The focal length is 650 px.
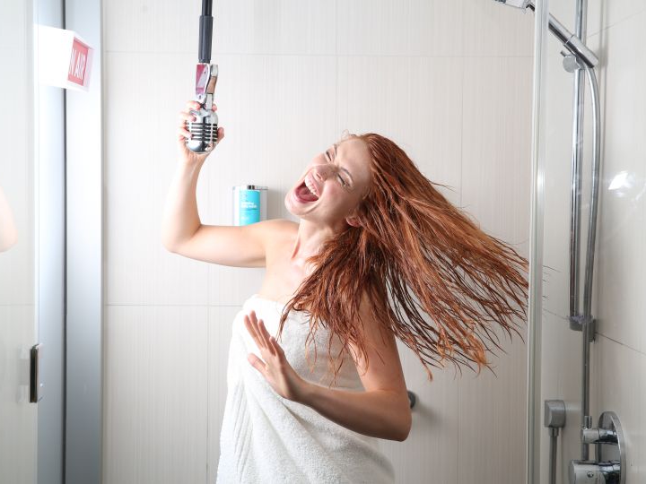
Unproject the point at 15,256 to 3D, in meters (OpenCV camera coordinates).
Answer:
(-0.56, 0.03, 1.18)

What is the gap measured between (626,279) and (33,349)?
1.07 metres

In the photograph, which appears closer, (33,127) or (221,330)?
(33,127)

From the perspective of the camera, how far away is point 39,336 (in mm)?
1622

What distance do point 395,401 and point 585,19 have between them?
2.43 ft

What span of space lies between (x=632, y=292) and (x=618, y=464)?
21 cm

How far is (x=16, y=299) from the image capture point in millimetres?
1208

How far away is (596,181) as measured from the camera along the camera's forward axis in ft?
2.69

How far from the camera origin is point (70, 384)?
1744 mm

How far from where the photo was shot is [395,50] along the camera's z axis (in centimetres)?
170

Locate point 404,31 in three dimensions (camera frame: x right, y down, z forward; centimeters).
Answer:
(21, -54, 169)

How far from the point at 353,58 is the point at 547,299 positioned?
102 cm

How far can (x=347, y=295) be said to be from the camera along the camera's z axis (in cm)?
131

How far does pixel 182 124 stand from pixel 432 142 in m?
0.66

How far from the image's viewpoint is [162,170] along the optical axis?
1.71 m

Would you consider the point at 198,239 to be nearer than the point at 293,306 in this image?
No

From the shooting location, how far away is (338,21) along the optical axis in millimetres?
1689

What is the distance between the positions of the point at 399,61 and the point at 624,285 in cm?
107

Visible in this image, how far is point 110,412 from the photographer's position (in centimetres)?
176

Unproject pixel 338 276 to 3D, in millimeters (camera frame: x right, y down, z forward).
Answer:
(32, 70, 1327)

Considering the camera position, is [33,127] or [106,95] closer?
[33,127]
